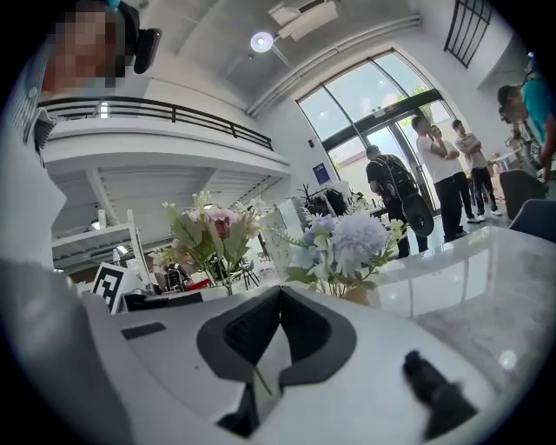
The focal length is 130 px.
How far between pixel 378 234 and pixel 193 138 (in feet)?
7.956

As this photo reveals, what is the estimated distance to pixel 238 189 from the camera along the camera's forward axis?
3999 millimetres

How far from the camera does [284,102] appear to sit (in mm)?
3279

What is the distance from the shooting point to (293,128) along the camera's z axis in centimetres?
328.8

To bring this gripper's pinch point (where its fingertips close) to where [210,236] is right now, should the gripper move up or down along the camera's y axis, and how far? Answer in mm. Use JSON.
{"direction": "up", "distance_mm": 32}

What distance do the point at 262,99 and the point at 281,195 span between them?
122.32 inches

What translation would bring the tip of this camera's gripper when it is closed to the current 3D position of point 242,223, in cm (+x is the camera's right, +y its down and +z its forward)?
(-4.0, -5.0, 6.0)

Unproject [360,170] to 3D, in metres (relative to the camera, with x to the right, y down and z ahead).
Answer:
(2.025, -1.268, 2.838)

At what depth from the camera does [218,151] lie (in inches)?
75.60

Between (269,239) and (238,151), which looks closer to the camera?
(238,151)

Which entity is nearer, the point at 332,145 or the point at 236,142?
the point at 236,142

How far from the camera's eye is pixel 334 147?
9.977ft

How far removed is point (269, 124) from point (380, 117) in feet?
10.418

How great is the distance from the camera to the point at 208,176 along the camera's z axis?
2358 millimetres

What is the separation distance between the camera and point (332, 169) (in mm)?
2971

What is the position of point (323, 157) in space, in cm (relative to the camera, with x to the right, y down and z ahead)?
(111.7, -161.8, 303.3)

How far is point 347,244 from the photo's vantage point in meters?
0.146

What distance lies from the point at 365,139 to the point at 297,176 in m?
2.022

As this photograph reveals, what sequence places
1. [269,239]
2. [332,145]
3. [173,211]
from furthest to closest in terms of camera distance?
[269,239], [332,145], [173,211]

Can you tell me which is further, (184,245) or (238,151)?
(238,151)

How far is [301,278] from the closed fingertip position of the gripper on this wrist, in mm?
98

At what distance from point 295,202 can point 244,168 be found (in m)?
1.482

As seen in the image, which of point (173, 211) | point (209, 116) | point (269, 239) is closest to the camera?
point (173, 211)

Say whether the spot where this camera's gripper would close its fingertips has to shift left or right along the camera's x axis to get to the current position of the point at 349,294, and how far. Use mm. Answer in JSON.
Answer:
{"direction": "right", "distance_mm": 198}

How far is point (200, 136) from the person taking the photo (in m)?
1.645

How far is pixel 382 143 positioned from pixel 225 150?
11.595 ft

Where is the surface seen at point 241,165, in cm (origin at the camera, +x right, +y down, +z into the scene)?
(-72.8, -107.2, 233.7)
